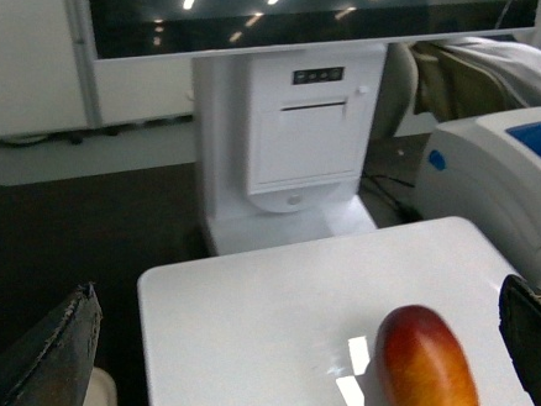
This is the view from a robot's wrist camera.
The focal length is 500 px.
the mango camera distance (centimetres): 33
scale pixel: [253, 357]
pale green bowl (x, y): Not in the image.
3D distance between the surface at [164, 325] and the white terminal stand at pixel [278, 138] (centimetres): 20
